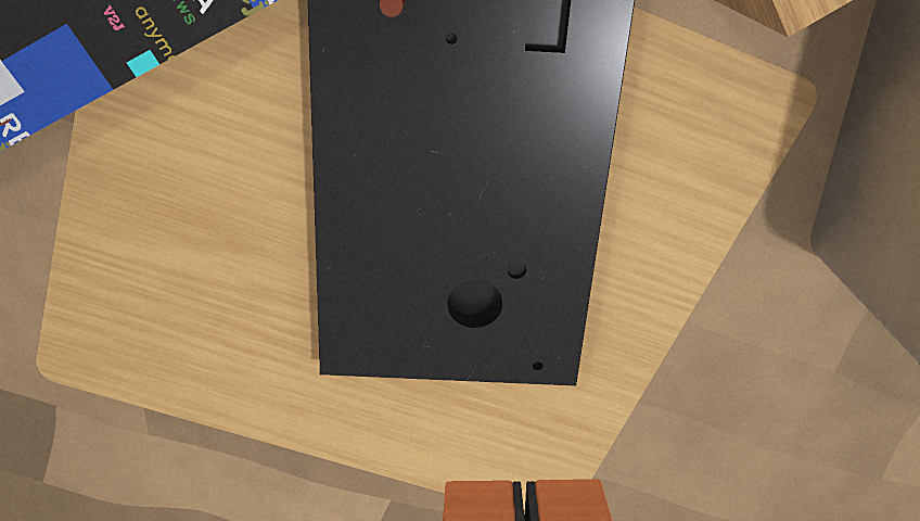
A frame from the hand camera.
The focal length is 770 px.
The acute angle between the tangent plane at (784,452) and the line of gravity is 90 degrees.
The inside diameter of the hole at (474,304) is 1.0 inches.
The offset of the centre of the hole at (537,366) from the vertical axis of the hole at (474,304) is 1.8 inches.
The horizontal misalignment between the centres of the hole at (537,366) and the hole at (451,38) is 6.4 inches.
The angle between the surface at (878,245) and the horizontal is 90 degrees.
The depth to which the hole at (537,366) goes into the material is 0.2 inches.
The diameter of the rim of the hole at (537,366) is 0.2 inches.
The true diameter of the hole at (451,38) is 0.2 inches.
